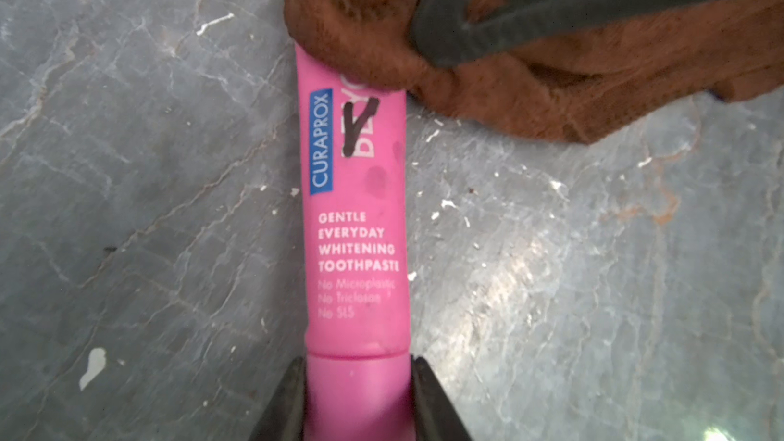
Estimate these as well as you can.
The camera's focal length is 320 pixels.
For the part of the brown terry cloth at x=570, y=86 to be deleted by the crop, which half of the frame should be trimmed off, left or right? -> right
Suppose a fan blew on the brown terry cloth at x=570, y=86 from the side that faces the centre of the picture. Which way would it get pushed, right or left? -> right
